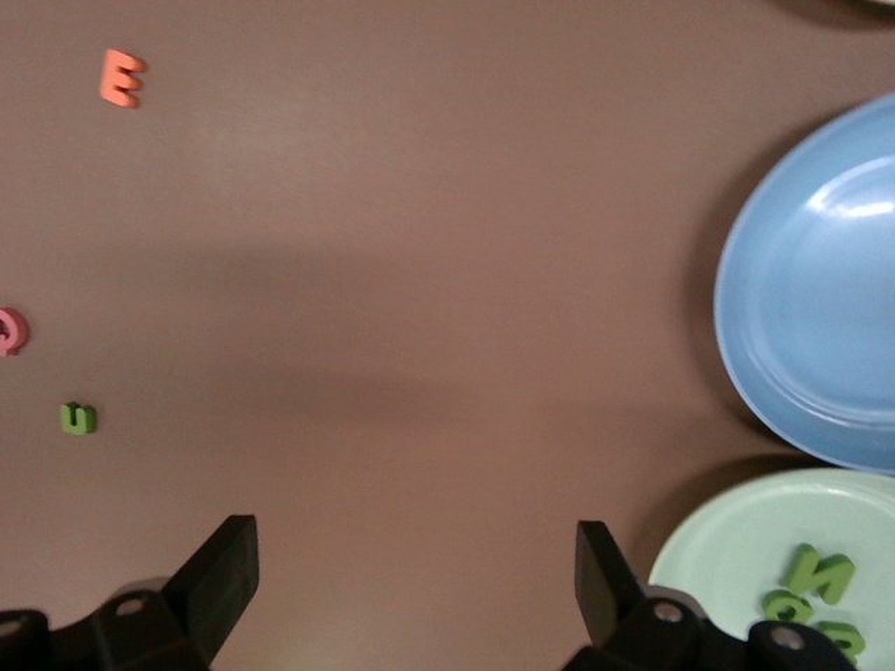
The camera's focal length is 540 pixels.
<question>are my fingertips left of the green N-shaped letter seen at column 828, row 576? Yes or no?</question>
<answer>yes</answer>
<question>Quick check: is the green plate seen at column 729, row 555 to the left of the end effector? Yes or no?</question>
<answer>no</answer>
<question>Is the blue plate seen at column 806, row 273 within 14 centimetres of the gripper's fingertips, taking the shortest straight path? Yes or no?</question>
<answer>no</answer>
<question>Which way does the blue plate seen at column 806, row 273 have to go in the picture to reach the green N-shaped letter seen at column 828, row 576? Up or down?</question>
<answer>down</answer>
